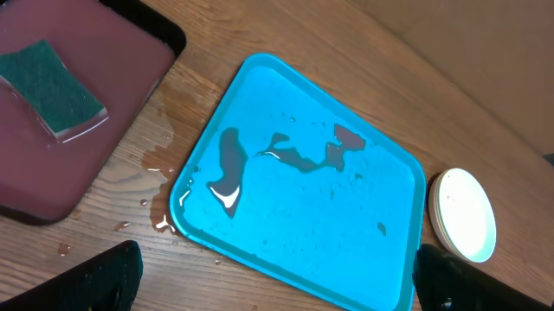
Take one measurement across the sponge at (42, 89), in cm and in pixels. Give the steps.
Real span ≈ 4.8 cm
Endpoints: (28, 102), (66, 69)
Span in pixels = √((66 − 28)² + (102 − 69)²) = 50 px
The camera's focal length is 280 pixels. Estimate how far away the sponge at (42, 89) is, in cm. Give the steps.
Distance = focal length × real span ÷ span in pixels = 280 × 4.8 ÷ 50 = 26.9 cm
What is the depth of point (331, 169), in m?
0.459
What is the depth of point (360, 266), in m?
0.436
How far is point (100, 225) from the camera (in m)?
0.296
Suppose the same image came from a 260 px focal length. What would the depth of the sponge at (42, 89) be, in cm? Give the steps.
Distance = focal length × real span ÷ span in pixels = 260 × 4.8 ÷ 50 = 25.0 cm
